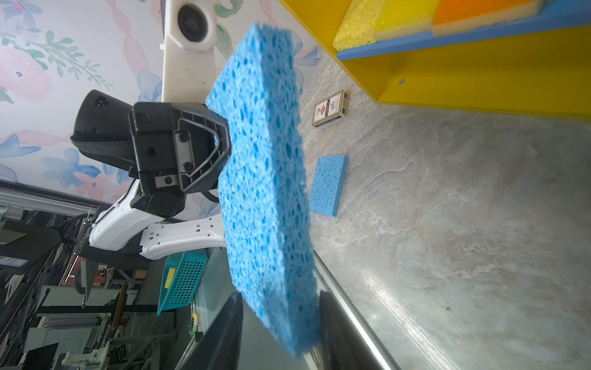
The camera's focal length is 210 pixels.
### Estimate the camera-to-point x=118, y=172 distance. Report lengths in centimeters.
Point x=118, y=172 is at a depth of 59.0 centimetres.

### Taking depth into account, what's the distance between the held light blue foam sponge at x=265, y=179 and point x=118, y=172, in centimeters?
The vector from the held light blue foam sponge at x=265, y=179 to point x=118, y=172 has a length of 68.4 centimetres.

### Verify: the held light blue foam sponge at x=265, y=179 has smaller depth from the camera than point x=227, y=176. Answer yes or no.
yes

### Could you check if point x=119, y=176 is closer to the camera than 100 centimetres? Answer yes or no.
yes

